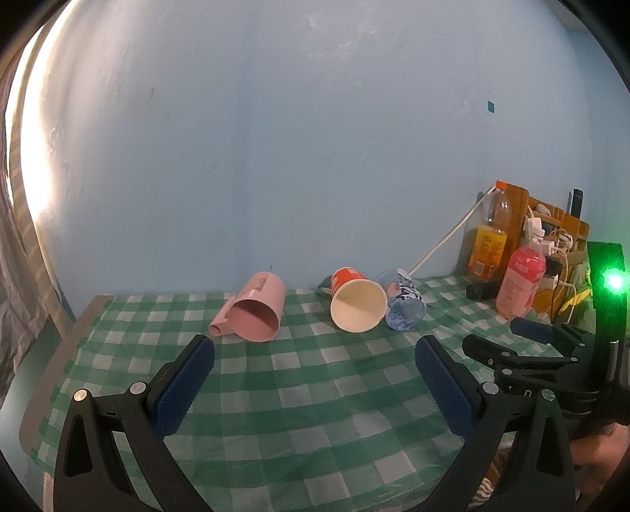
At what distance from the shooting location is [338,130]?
0.375 m

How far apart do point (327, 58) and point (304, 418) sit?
0.538 metres

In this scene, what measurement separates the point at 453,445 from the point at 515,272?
14.14 inches

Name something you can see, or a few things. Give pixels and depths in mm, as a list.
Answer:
- orange paper cup (356,305): 373 mm
- blue-and-white cup (404,311): 355 mm
- pink mug (256,309): 365 mm

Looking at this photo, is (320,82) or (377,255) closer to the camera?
(320,82)

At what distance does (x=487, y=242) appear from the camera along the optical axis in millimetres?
467

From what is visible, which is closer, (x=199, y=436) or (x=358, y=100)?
(x=199, y=436)

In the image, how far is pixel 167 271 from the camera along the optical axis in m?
0.405

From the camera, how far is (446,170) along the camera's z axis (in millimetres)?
450

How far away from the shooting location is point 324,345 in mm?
337

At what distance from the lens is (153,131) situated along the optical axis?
298mm

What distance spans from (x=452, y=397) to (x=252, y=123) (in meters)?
0.418

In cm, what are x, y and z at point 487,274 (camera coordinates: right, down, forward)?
(42.7, 2.3, 48.6)

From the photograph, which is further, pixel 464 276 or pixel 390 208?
pixel 464 276

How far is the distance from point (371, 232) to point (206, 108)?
1.259ft

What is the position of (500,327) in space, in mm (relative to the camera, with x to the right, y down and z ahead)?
(370, 123, 363)

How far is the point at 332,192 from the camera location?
42.0 cm

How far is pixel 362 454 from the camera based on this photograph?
7.25 inches
